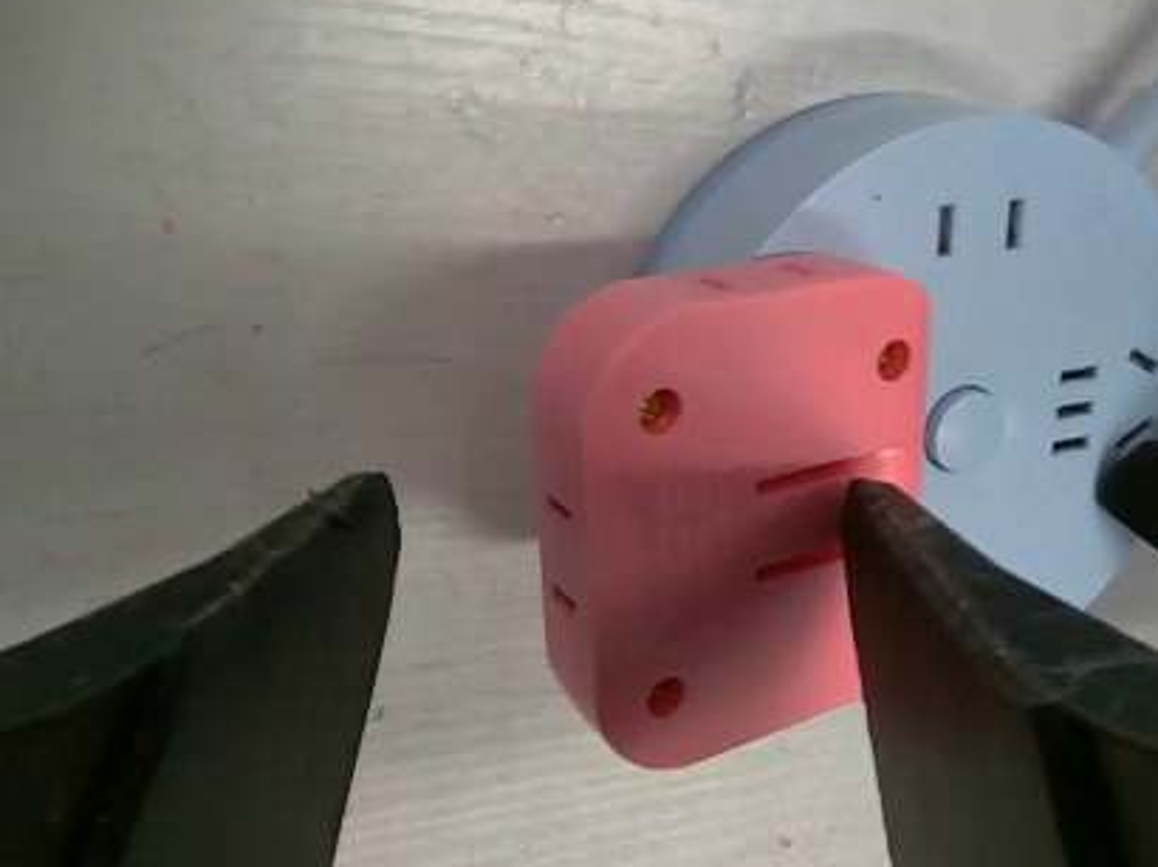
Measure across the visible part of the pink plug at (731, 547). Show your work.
Actual span ≈ 6.6 cm
Endpoints: (731, 269), (731, 746)
Span in pixels = 746 - 269 = 477 px
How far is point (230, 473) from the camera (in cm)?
16.6
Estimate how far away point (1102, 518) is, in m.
0.197
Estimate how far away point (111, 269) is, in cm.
15.2
